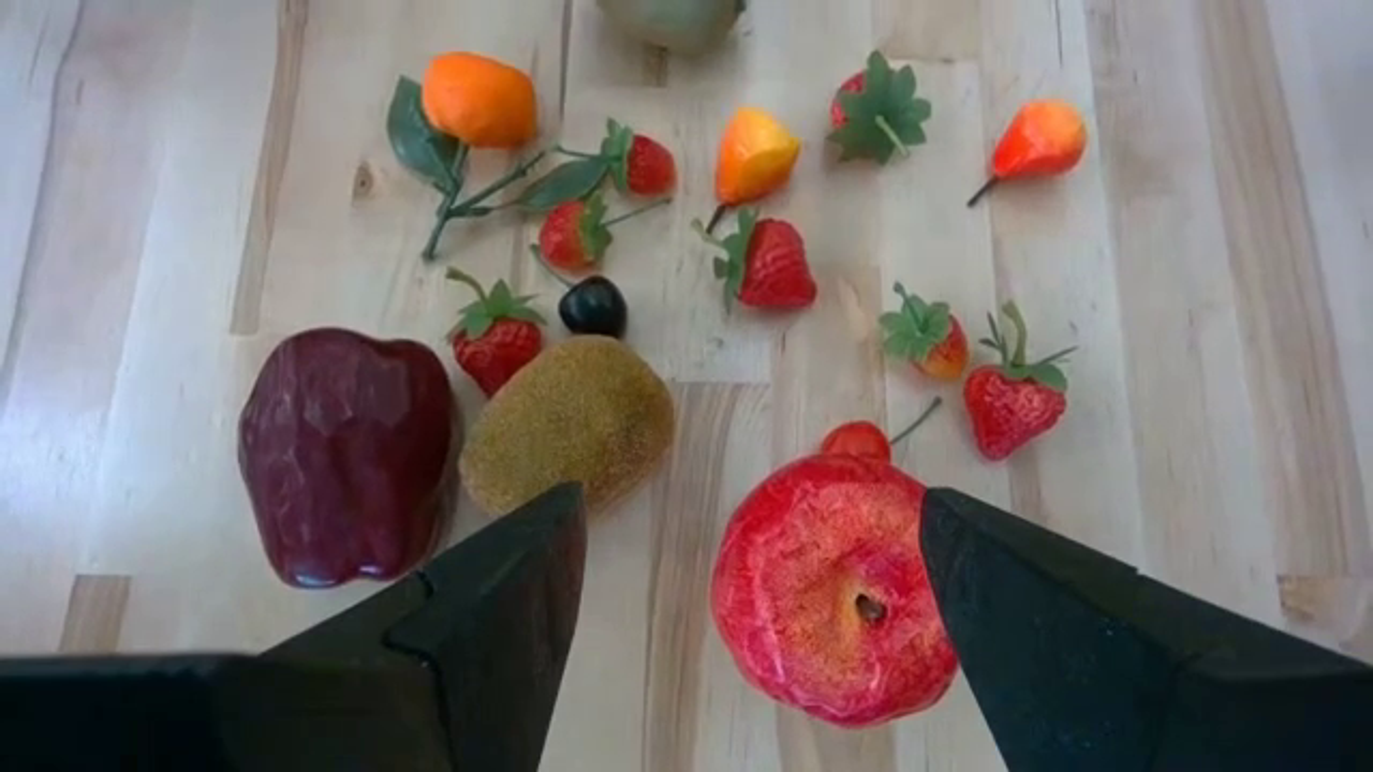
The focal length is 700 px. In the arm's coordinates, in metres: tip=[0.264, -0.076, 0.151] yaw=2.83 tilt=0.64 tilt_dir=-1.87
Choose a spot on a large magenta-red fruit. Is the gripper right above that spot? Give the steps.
Large magenta-red fruit: pixel (350, 410)
Going straight down, the gripper lands at: (732, 553)
Error right in the image: about -0.114 m
Error up in the image: about 0.042 m
Image right, in the arm's axes = (cos(yaw), sin(yaw)) = (cos(2.83), sin(2.83)) = (-0.952, 0.307)
Image up, in the arm's axes = (-sin(yaw), cos(yaw)) = (-0.307, -0.952)
Move = error right * image right + error up * image up = -0.114 * (-0.952, 0.307) + 0.042 * (-0.307, -0.952) = (0.096, -0.075) m
Target = tip + move = (0.264, -0.076) + (0.096, -0.075) = (0.360, -0.151) m
Distance to move = sqrt(0.096^2 + (-0.075)^2) = 0.122 m
Lined up (within 0.02 m)? 0.122 >= 0.02, so no
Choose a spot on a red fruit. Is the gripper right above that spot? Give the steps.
Red fruit: pixel (822, 597)
Going straight down, the gripper lands at: (732, 553)
Error right in the image: about 0.023 m
Error up in the image: about -0.013 m
Image right, in the arm's axes = (cos(yaw), sin(yaw)) = (cos(2.83), sin(2.83)) = (-0.952, 0.307)
Image up, in the arm's axes = (-sin(yaw), cos(yaw)) = (-0.307, -0.952)
Move = error right * image right + error up * image up = 0.023 * (-0.952, 0.307) + (-0.013) * (-0.307, -0.952) = (-0.018, 0.019) m
Target = tip + move = (0.264, -0.076) + (-0.018, 0.019) = (0.246, -0.057) m
Distance to move = sqrt((-0.018)^2 + 0.019^2) = 0.026 m
Lined up (within 0.02 m)? 0.026 >= 0.02, so no
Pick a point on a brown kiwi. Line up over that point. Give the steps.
Brown kiwi: pixel (580, 421)
Going straight down, the gripper lands at: (732, 553)
Error right in the image: about -0.045 m
Error up in the image: about 0.039 m
Image right, in the arm's axes = (cos(yaw), sin(yaw)) = (cos(2.83), sin(2.83)) = (-0.952, 0.307)
Image up, in the arm's axes = (-sin(yaw), cos(yaw)) = (-0.307, -0.952)
Move = error right * image right + error up * image up = -0.045 * (-0.952, 0.307) + 0.039 * (-0.307, -0.952) = (0.031, -0.051) m
Target = tip + move = (0.264, -0.076) + (0.031, -0.051) = (0.295, -0.127) m
Distance to move = sqrt(0.031^2 + (-0.051)^2) = 0.060 m
Already lined up (within 0.02 m)? 0.060 >= 0.02, so no
